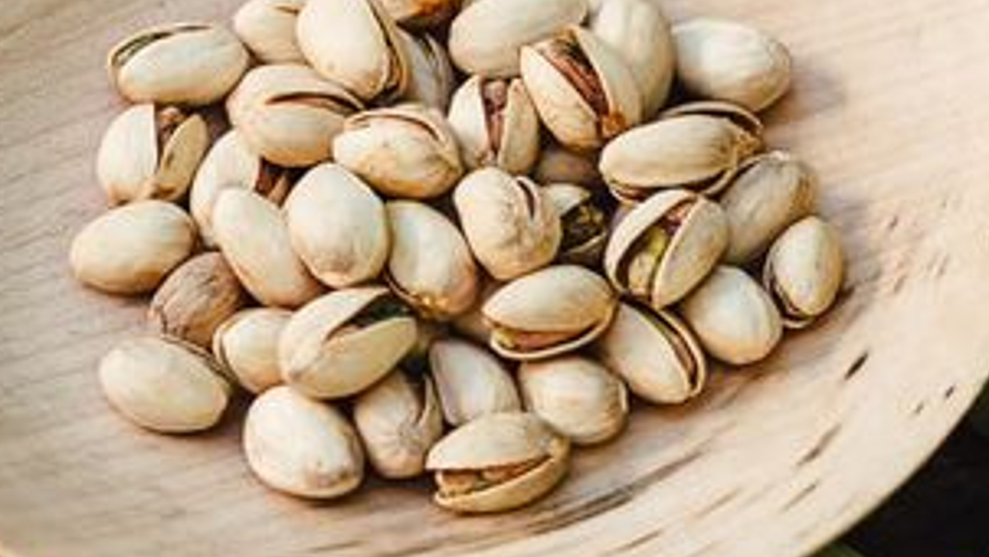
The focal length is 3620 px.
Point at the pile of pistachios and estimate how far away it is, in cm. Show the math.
Pixel: (447, 208)
Opposite edges: (73, 247), (800, 162)
Apparent span = √((800 − 73)² + (247 − 162)²) = 732 px
Physical span ≈ 10.5 cm
Depth = focal length × physical span ÷ apparent span = 3620 × 10.5 ÷ 732 = 51.9 cm
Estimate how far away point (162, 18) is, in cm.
54.3
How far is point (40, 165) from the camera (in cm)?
52.6
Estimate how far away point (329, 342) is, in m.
0.501
